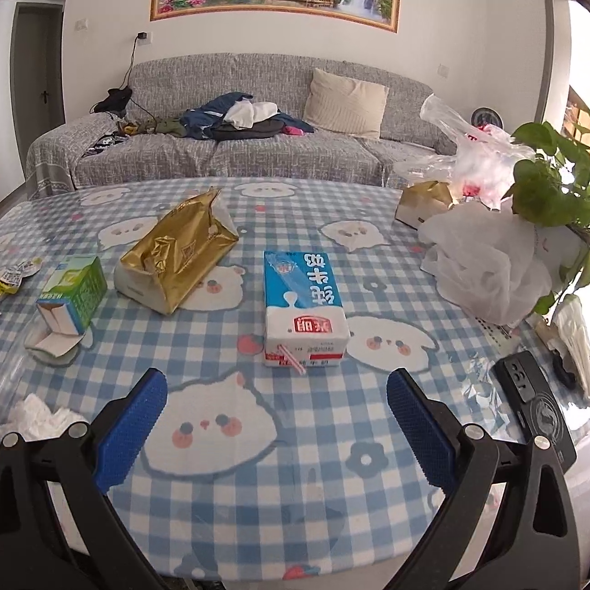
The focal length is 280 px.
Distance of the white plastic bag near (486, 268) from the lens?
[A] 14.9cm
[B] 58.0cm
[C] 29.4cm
[C] 29.4cm
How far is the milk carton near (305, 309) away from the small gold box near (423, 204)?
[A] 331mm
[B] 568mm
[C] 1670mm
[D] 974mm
[A] 331mm
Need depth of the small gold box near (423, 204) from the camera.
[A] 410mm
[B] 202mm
[A] 410mm
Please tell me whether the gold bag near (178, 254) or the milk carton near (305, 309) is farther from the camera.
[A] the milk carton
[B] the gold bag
[B] the gold bag
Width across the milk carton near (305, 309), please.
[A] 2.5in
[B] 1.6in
[A] 2.5in
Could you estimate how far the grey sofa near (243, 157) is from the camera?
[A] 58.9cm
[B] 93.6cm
[B] 93.6cm
